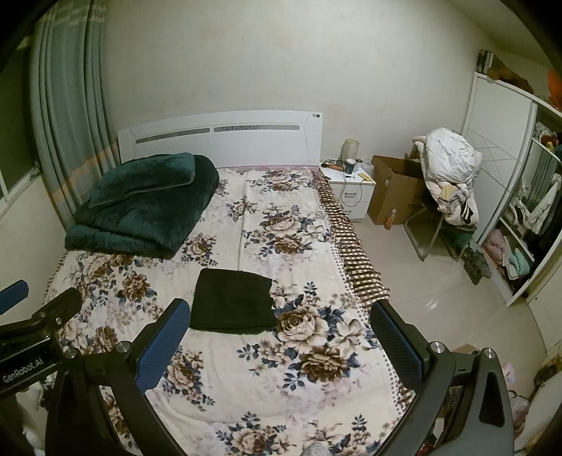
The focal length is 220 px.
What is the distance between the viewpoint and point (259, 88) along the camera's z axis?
1403mm

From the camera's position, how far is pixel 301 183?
1513mm

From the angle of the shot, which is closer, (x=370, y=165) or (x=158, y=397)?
(x=158, y=397)

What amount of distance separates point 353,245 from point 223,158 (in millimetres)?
1278

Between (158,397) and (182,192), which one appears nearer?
(158,397)

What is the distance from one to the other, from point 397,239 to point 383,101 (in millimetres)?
1279

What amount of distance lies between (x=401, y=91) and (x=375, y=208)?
119.5 centimetres

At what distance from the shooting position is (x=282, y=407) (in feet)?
1.706

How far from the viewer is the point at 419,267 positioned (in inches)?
61.71

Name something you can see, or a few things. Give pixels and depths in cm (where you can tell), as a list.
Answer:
- open wardrobe (527,210)
- bed (316,379): 58.7 cm

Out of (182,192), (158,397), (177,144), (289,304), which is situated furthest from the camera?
(177,144)

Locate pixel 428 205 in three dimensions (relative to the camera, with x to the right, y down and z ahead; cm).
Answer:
(131.8, -28.2, 158.3)

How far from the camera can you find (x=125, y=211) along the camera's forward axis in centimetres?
96.3

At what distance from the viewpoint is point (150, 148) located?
1565mm

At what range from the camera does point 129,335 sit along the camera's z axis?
63.7 cm

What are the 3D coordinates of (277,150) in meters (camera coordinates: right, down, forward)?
(-0.023, -0.726, 1.703)

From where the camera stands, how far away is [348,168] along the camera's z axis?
1.705 meters

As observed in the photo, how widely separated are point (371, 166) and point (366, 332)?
5.345 ft
